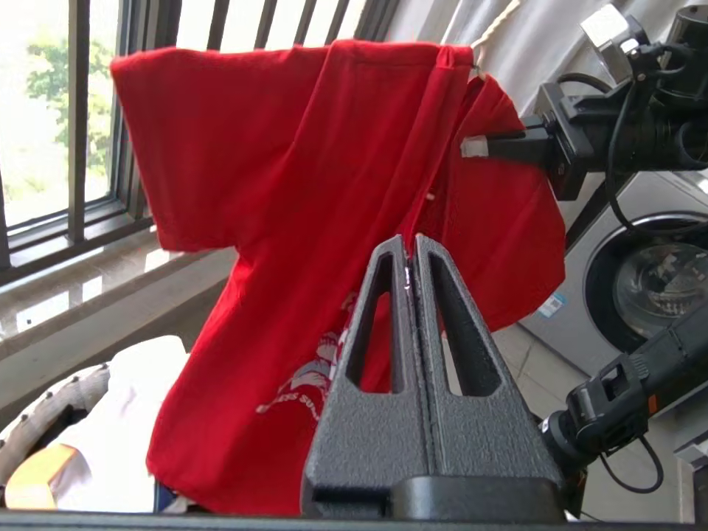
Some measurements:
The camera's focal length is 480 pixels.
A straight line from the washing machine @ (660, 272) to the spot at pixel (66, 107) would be 1782 millimetres long.
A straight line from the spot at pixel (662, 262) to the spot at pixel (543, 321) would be 438 millimetres long.
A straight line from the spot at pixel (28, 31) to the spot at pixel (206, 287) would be 723 millimetres long.
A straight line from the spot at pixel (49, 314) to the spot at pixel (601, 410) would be 899 millimetres long.
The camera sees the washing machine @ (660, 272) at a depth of 1646 millimetres.
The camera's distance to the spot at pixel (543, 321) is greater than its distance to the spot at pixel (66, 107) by 931 millimetres.
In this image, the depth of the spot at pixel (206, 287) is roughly 1276 millimetres.
